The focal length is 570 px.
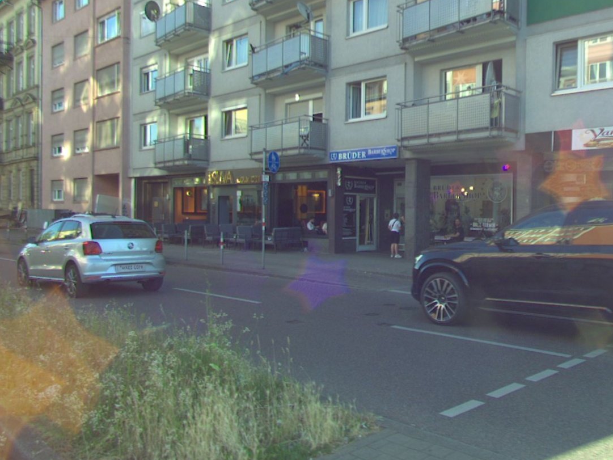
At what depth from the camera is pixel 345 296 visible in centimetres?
1117

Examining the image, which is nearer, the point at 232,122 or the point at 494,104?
the point at 494,104

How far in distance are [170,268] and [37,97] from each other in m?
35.4

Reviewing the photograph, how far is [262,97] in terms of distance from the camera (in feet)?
73.7

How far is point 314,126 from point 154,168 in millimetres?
10919

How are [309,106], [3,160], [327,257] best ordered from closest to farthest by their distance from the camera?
[327,257]
[309,106]
[3,160]

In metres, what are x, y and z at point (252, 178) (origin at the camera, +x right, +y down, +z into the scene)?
(-2.06, -1.96, 22.79)

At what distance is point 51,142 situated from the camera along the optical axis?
39.9m

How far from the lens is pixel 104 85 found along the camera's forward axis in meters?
33.1

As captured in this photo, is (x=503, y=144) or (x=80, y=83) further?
(x=80, y=83)

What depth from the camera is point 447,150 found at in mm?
15940

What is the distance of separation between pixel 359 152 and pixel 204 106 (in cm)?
1003

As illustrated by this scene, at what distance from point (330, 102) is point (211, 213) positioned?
8393mm

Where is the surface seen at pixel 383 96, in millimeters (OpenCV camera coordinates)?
(2518, -4269, 18250)

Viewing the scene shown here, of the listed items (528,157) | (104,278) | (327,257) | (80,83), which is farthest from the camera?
(80,83)

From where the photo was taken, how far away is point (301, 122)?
822 inches

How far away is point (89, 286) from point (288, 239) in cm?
1095

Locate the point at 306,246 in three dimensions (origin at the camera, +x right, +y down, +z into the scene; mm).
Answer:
(47, 586, 21389)

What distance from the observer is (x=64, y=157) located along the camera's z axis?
38.1 meters

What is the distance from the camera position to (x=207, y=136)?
2977 centimetres

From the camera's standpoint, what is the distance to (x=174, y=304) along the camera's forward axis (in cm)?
1022

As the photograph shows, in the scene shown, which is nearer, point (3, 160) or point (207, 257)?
point (207, 257)

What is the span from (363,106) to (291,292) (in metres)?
8.88
